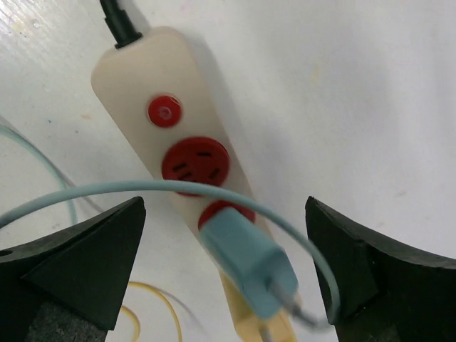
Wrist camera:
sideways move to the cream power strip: 32 mm left.
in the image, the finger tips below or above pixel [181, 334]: Above.
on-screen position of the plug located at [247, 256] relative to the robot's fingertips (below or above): Below.
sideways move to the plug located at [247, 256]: 12 mm right.
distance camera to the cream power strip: 122 mm.
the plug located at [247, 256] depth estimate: 126 mm.
